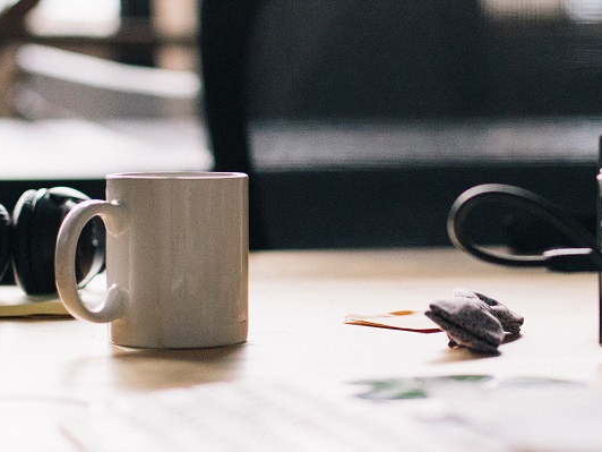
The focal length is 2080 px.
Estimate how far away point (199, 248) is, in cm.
121.2
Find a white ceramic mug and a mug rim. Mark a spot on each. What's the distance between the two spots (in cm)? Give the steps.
White ceramic mug: at (166, 258), depth ≈ 120.6 cm
Mug rim: at (175, 176), depth ≈ 122.9 cm
Offset in the image plane ≈ 4.9 cm
Depth offset = 122.9 - 120.6 = 2.3 cm
Straight-line distance = √(offset in the image plane² + depth offset²) = √(4.9² + 2.3²) = 5.4 cm
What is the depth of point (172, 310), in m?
1.212
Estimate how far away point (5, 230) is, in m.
1.420
